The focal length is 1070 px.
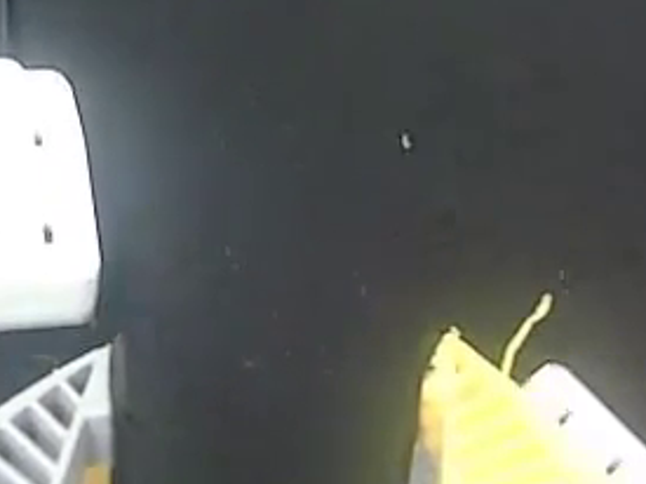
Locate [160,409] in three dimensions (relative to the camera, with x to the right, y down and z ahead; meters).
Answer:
(-0.031, 0.032, 0.205)

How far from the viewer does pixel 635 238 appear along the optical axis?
0.873 feet

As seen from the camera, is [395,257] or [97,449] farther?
[395,257]

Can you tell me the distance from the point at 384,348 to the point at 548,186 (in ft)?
0.222

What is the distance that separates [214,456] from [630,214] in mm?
126

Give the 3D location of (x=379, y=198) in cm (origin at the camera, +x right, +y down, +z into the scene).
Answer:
(1.3, -1.0, 25.2)

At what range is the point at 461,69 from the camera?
0.280 m

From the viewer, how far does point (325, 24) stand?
0.274 meters

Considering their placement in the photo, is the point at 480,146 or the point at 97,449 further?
the point at 480,146

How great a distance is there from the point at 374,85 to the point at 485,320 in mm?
68

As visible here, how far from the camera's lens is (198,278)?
8.78 inches

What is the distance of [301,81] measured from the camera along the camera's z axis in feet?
0.865

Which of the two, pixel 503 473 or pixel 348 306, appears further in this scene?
pixel 348 306

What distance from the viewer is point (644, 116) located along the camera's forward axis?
289 mm

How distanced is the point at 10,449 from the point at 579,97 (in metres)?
0.212

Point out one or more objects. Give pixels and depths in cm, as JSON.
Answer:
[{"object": "white outlet socket block", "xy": [3, 196], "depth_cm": 19.2}]

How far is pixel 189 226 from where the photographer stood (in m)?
0.229

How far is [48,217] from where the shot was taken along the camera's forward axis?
0.192 m
